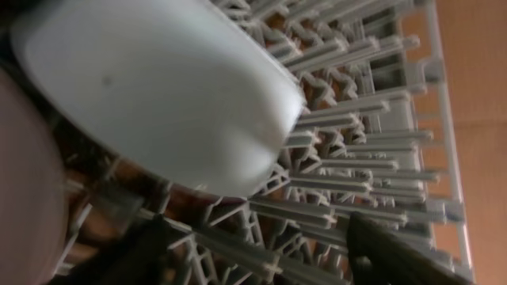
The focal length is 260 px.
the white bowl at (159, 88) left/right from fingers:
left: 3cm
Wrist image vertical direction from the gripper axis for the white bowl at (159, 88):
up
